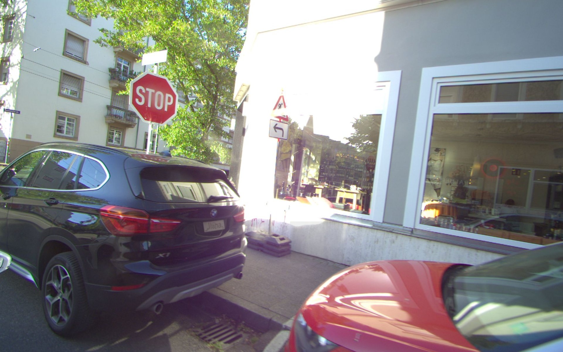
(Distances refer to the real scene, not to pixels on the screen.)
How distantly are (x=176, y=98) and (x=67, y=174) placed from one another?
3229mm

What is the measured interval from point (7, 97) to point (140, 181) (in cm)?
2762

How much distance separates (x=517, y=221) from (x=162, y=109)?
878cm

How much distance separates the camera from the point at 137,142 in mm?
29837

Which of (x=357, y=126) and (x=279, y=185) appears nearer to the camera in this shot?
(x=279, y=185)

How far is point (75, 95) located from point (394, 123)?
2855 cm

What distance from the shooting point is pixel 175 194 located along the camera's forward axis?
106 inches

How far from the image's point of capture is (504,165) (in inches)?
323

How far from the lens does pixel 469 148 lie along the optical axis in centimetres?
867

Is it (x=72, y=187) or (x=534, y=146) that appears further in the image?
(x=534, y=146)

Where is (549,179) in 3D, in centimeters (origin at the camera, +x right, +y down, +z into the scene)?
(714, -10, 774)

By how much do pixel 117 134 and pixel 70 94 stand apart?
17.2 ft

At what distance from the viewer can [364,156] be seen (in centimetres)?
1495

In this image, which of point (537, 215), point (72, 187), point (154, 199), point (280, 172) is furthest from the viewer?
point (537, 215)

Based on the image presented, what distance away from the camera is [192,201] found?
8.87 ft

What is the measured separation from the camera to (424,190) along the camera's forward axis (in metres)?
4.62

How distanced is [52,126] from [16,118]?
7.23ft

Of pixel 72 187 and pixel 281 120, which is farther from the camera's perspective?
pixel 281 120

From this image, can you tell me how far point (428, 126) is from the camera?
4.65 m

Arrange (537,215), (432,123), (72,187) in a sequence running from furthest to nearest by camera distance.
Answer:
(537,215) > (432,123) > (72,187)

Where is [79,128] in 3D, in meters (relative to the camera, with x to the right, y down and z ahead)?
(-17.40, -4.53, 24.81)

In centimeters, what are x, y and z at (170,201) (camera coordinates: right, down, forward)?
(-103, 16, 267)

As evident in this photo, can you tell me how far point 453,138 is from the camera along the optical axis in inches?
347
